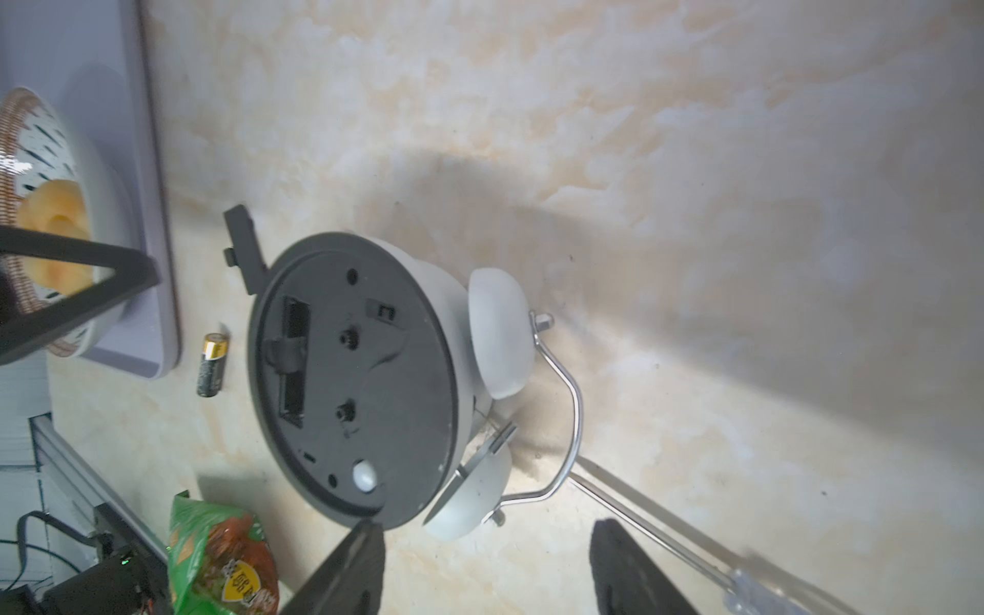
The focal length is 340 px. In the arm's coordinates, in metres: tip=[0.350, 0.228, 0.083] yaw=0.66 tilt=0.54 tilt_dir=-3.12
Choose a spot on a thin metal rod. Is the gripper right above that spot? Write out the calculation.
Thin metal rod: pixel (582, 483)
Where the gripper would land: (566, 420)
Error right in the picture ≈ 0.008 m
Error up in the picture ≈ -0.027 m
Picture right, in the arm's axes = (cos(yaw), sin(yaw)) = (cos(0.66), sin(0.66)) = (0.790, 0.613)
Picture up, in the arm's axes = (-sin(yaw), cos(yaw)) = (-0.613, 0.790)
Move = error right · picture right + error up · picture up = 0.008 · (0.790, 0.613) + (-0.027) · (-0.613, 0.790) = (0.023, -0.016) m
Goal = tip + move = (0.350, 0.228) + (0.023, -0.016) = (0.373, 0.212) m
Distance to move = √(0.023² + (-0.016)²) = 0.028 m
Lined up (within 0.02 m)? 0.028 ≥ 0.02, so no
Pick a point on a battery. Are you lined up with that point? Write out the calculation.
Battery: pixel (217, 342)
Where the gripper would land: (566, 420)
Error right in the picture ≈ -0.267 m
Error up in the picture ≈ 0.010 m
Picture right, in the arm's axes = (cos(yaw), sin(yaw)) = (cos(0.66), sin(0.66)) = (0.790, 0.613)
Picture up, in the arm's axes = (-sin(yaw), cos(yaw)) = (-0.613, 0.790)
Move = error right · picture right + error up · picture up = -0.267 · (0.790, 0.613) + 0.010 · (-0.613, 0.790) = (-0.217, -0.156) m
Goal = tip + move = (0.350, 0.228) + (-0.217, -0.156) = (0.133, 0.072) m
Distance to move = √((-0.217)² + (-0.156)²) = 0.267 m
Lined up (within 0.02 m)? 0.267 ≥ 0.02, so no
